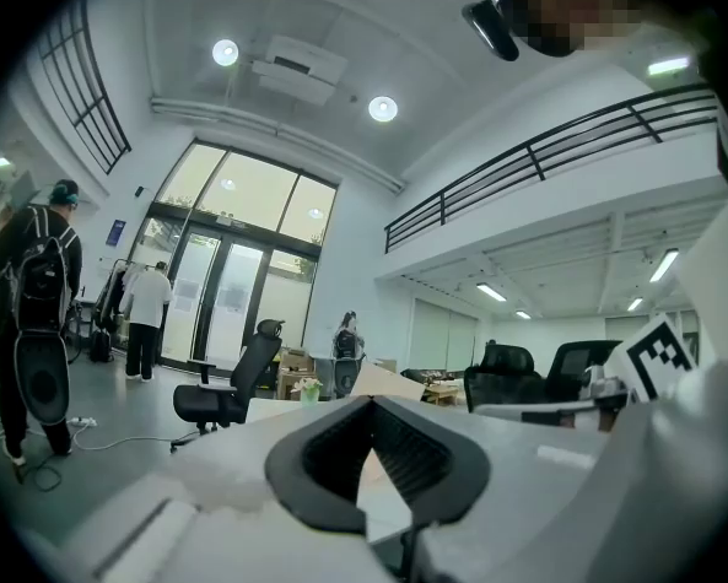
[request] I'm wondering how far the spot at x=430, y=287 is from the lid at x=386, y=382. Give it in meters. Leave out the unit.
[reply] 4.17
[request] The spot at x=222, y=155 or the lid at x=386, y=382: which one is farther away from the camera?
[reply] spot at x=222, y=155
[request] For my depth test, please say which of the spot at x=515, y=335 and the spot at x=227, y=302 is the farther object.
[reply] spot at x=515, y=335
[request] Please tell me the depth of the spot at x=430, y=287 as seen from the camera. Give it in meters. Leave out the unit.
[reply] 4.36
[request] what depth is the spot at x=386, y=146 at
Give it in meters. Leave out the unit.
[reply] 3.43
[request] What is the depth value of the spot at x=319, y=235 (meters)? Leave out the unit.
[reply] 3.55
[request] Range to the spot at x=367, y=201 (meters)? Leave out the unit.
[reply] 3.91
